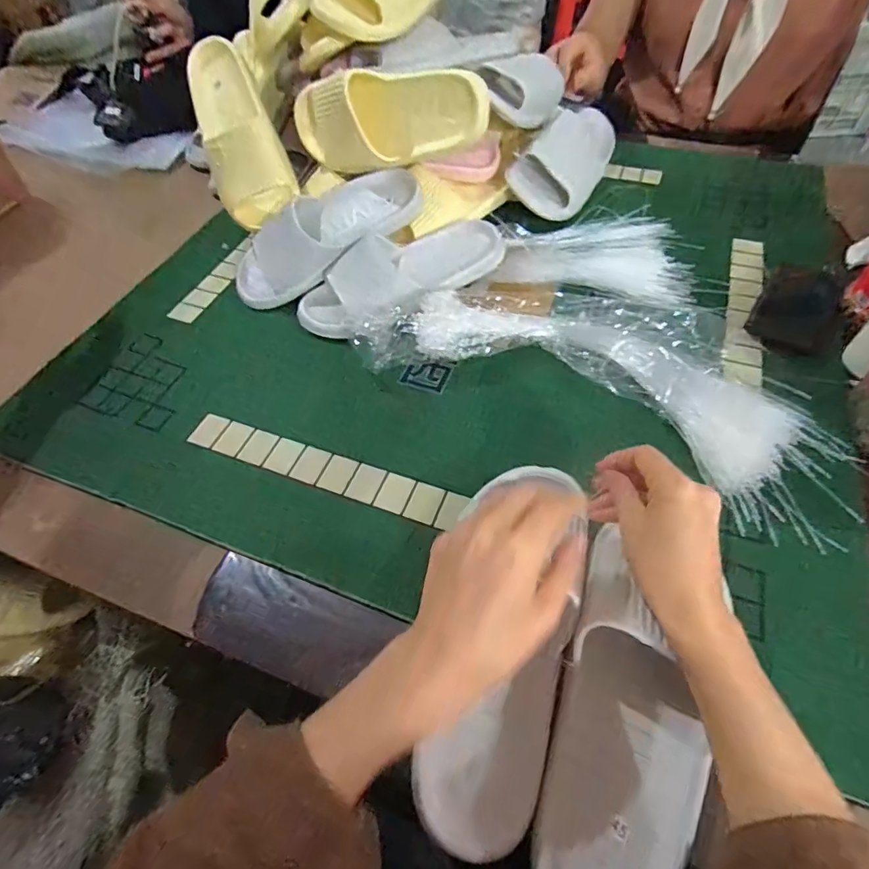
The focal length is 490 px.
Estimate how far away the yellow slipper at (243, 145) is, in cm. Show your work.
Edge pixels: (196, 43), (270, 216)
True size across the view ≈ 24.4 cm
Size in the image = √((270 - 196)² + (216 - 43)²) = 188 px
Distance = focal length × true size / size in the image = 490 × 24.4 / 188 = 63.6 cm
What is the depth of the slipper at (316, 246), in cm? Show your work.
Edge pixels: (236, 291), (410, 173)
True size across the view ≈ 26.5 cm
Size in the image = √((410 - 236)² + (291 - 173)²) = 210 px
Distance = focal length × true size / size in the image = 490 × 26.5 / 210 = 61.8 cm
